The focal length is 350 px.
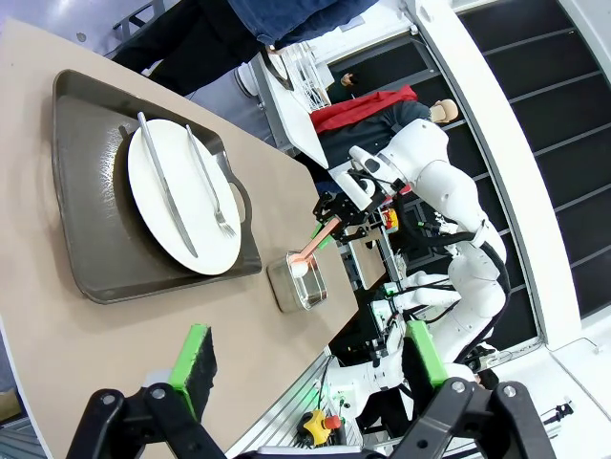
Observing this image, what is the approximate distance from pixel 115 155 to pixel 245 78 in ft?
10.586

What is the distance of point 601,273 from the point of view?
11.403 feet

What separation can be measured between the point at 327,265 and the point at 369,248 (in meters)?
1.694

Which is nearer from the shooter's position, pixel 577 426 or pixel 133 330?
pixel 133 330

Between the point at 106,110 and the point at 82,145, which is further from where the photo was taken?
the point at 106,110

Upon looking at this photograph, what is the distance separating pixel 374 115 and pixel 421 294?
119.2cm

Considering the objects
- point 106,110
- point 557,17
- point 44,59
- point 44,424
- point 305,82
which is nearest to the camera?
point 44,424

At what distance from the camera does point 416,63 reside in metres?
4.744

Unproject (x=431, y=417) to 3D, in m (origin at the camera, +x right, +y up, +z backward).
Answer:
(0.038, -0.054, -0.089)

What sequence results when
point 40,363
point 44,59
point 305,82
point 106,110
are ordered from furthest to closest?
point 305,82
point 106,110
point 44,59
point 40,363

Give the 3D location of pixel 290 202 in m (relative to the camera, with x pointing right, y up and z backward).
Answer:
(-0.041, 0.094, -0.999)

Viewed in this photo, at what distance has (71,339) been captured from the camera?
10.48 inches

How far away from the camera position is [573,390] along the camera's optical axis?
254.9cm

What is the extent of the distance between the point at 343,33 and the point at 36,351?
582.7cm

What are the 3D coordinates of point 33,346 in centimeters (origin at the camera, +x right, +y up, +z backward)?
(-23.6, -9.7, -22.6)

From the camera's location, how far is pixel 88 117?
1.204 feet

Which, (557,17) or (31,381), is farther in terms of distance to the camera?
(557,17)

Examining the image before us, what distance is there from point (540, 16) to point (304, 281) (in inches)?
226.69

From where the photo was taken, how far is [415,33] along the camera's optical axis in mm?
4684

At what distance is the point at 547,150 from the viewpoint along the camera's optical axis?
378.5cm

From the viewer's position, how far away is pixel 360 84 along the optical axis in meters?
5.075

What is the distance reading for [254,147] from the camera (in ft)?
2.885

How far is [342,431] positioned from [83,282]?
92.1cm
